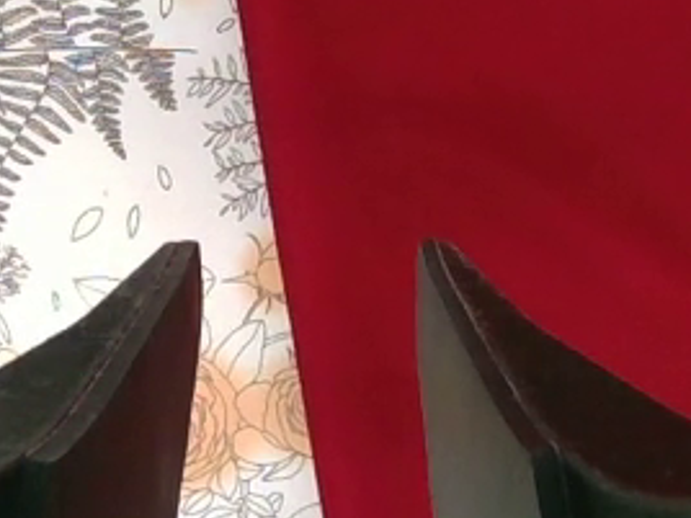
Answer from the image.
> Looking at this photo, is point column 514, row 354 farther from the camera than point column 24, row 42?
no
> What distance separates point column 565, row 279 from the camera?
Its depth is about 24.8 cm.
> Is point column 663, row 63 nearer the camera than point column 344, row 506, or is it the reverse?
Pretty sure it's point column 663, row 63.
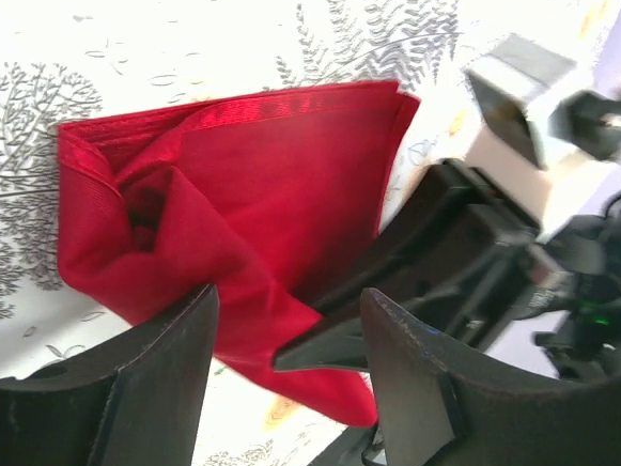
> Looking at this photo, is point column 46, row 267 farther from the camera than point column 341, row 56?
no
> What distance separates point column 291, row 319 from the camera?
Its depth is about 18.6 cm.
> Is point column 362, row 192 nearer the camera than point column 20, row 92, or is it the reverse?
Pretty sure it's point column 20, row 92.
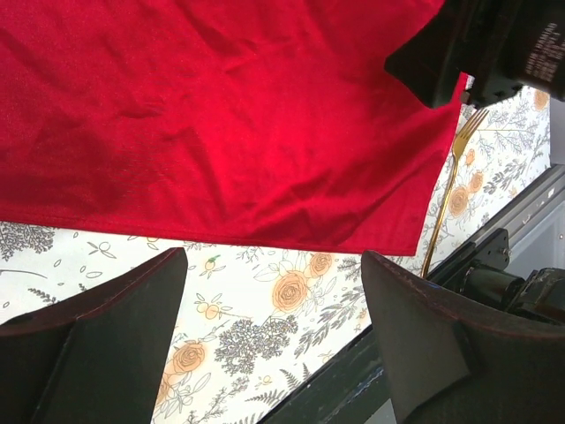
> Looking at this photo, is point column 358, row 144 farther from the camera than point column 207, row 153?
yes
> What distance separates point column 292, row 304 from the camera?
Its depth is about 33.3 cm.
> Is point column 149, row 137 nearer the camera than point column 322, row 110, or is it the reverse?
Pretty sure it's point column 149, row 137.
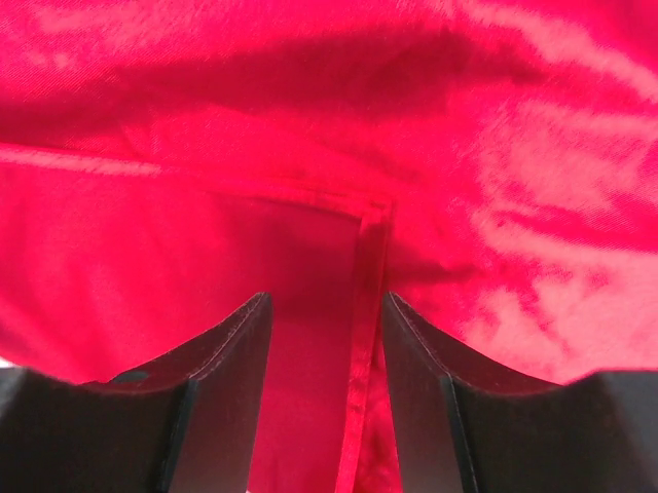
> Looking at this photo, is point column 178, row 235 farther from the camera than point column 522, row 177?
yes
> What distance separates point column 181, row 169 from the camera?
Its depth is about 15.2 cm.
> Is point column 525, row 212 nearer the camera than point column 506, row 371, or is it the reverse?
Pretty sure it's point column 506, row 371.
